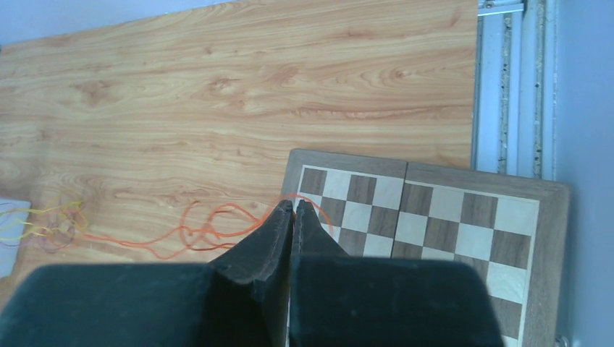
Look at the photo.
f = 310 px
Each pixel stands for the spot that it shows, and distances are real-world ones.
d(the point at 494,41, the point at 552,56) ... 6.3 cm
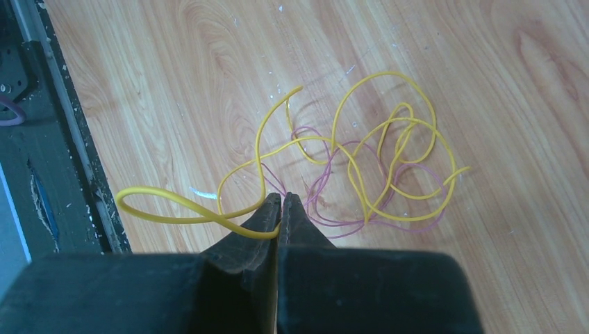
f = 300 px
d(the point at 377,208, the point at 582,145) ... 11.6 cm
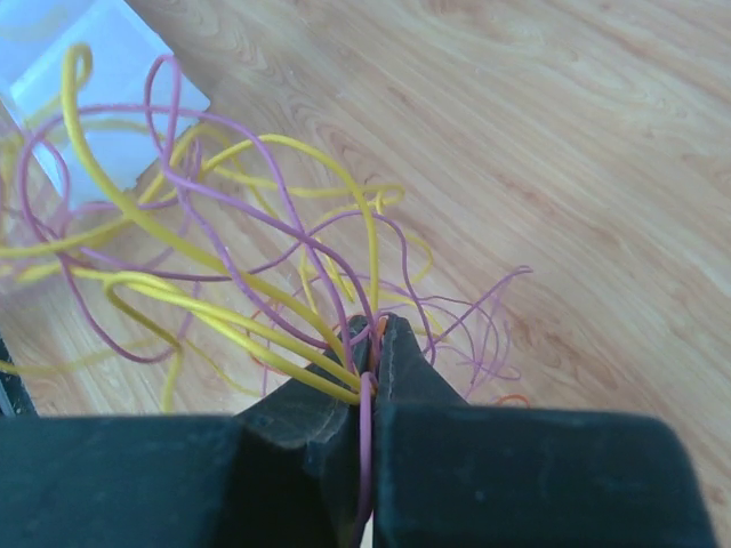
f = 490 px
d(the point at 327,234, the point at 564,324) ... 20.2 cm
